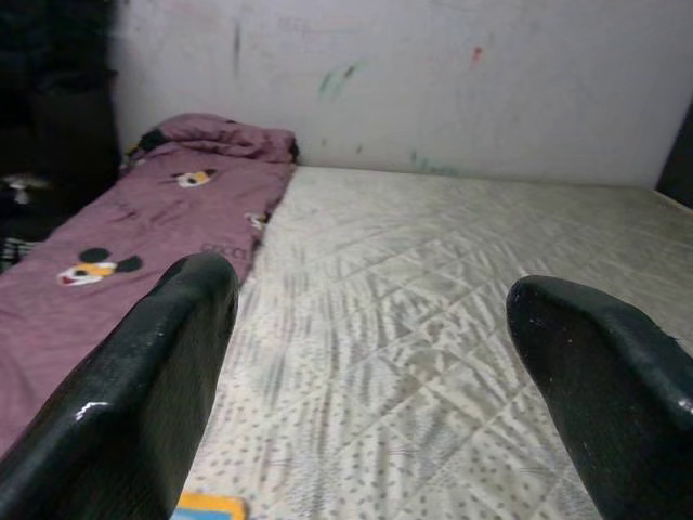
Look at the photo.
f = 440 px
the surface at (453,492) depth (centimeters)	48.5
distance from camera to the surface at (119,356) (centimeters)	6.2
extra depth of the surface at (73,230) over the surface at (305,447) (centimeters)	40.8
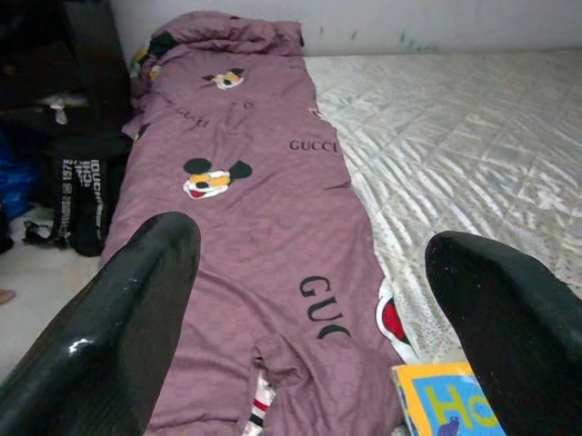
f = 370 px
the surface at (269,295) depth (centimeters)	50.5
distance from camera to the surface at (182,72) (centimeters)	107.8
extra depth of the surface at (407,105) over the surface at (186,392) (centimeters)	63.0
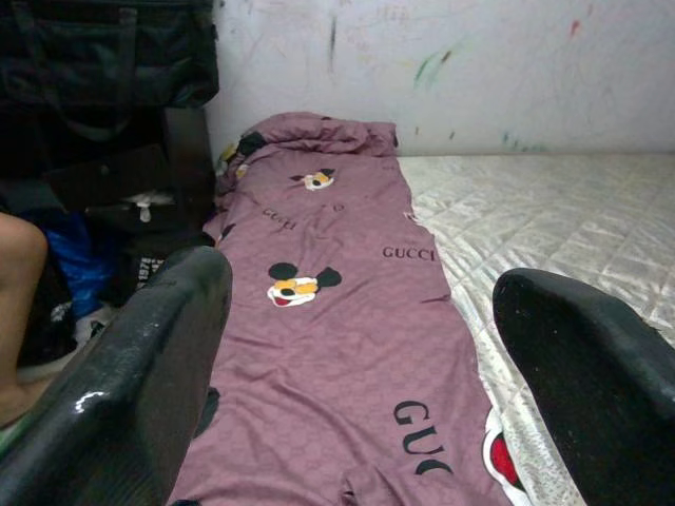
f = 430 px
the surface at (405,139) depth (centimeters)	142.3
distance from camera to the surface at (464,289) (centimeters)	77.3
